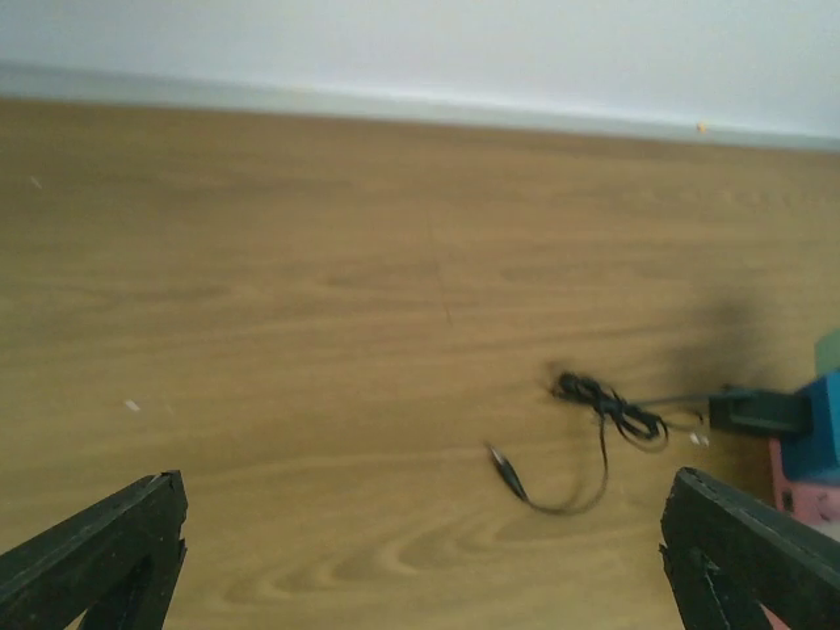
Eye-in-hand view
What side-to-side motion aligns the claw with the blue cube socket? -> right by 244 mm
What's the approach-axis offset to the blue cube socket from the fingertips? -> roughly 180 mm
